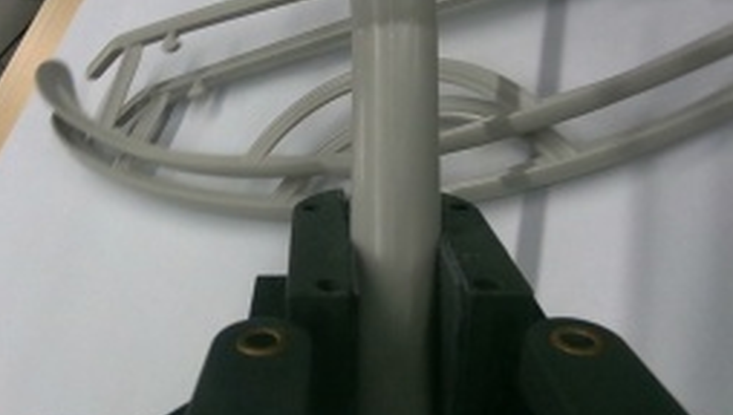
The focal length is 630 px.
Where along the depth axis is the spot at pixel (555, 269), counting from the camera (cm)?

21.4 cm

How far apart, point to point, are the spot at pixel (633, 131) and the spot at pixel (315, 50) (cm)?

15.7 cm

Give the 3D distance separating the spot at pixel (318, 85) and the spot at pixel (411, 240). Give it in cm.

22.1 cm

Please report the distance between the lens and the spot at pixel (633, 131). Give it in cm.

21.8 cm

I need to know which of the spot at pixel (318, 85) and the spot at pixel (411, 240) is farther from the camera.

The spot at pixel (318, 85)

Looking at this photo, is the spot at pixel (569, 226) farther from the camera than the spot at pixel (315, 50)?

No

